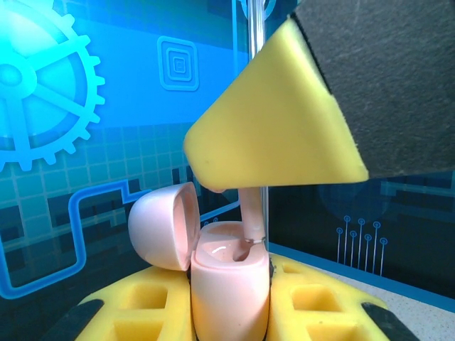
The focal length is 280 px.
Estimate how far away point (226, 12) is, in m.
0.735
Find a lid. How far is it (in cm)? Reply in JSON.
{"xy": [165, 219], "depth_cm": 6.8}
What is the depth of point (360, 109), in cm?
5.1
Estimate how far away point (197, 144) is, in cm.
6.7
